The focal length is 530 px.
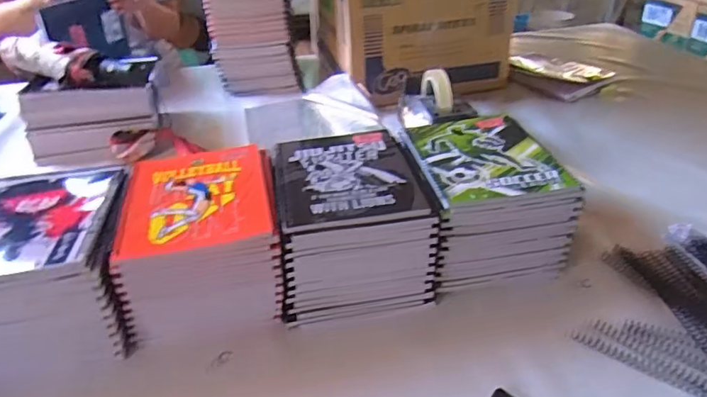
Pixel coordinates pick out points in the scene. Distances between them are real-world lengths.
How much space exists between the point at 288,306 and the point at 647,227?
0.449 m

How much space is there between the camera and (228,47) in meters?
1.043

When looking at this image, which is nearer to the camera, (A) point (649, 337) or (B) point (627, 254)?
(A) point (649, 337)

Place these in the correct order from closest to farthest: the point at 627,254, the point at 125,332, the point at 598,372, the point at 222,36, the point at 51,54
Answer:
1. the point at 598,372
2. the point at 125,332
3. the point at 627,254
4. the point at 51,54
5. the point at 222,36

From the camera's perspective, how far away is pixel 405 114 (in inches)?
35.43

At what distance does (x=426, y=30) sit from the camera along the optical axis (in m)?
0.963

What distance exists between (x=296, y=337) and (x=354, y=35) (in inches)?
23.02

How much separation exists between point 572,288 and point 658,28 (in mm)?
1780

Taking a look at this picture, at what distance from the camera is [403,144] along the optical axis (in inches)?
25.55

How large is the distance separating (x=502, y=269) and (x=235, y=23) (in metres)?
0.714

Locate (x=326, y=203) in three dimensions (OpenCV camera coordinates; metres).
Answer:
(-0.028, 0.005, 0.549)

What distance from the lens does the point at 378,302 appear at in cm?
57.0

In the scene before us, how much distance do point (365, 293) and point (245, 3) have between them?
0.671 meters

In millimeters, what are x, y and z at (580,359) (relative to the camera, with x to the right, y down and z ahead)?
(216, 153, 498)

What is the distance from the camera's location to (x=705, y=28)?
175.4 cm

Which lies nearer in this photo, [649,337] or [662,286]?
[649,337]

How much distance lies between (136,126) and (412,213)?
1.834 ft

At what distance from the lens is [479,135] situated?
0.670 m

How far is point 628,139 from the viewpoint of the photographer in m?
0.866

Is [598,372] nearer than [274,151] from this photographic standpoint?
Yes

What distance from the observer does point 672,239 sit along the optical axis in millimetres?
622

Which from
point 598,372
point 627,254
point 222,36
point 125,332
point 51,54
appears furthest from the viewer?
point 222,36

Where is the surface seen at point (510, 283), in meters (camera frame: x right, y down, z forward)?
(0.176, 0.095, 0.590)
